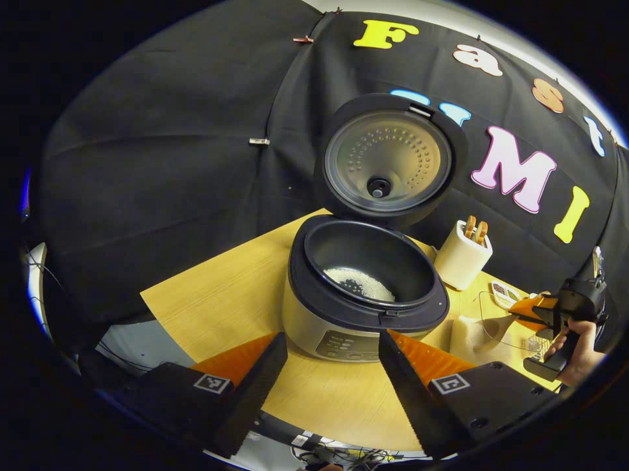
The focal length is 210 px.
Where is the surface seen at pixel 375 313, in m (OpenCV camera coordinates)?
(0.062, 0.093, 0.197)

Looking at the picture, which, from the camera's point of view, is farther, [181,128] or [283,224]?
[283,224]

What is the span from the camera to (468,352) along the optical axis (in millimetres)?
226

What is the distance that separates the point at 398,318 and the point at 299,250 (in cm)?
15.5

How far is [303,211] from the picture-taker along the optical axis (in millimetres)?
945

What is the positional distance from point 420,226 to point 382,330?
689 mm

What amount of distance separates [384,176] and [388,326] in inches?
10.00

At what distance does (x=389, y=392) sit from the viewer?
215 mm

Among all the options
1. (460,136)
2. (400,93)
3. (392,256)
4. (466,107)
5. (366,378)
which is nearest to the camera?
(460,136)

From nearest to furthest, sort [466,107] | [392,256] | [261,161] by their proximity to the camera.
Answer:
1. [392,256]
2. [466,107]
3. [261,161]

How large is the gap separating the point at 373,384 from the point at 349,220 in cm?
30.7

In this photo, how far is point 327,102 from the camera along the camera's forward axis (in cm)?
72.2

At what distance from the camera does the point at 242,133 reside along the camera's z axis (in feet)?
2.393

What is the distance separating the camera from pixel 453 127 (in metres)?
0.203

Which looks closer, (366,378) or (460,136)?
(460,136)

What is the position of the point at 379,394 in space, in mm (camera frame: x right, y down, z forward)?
(88, 269, 212)

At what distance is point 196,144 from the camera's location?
1.934ft

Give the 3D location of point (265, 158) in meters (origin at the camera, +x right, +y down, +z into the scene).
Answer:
(-0.229, -0.391, 0.867)

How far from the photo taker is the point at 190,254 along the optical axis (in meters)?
0.769

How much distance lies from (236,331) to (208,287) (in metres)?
0.116

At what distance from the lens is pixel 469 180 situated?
0.598m

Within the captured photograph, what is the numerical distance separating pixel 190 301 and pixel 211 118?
688 mm

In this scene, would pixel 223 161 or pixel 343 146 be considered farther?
pixel 223 161
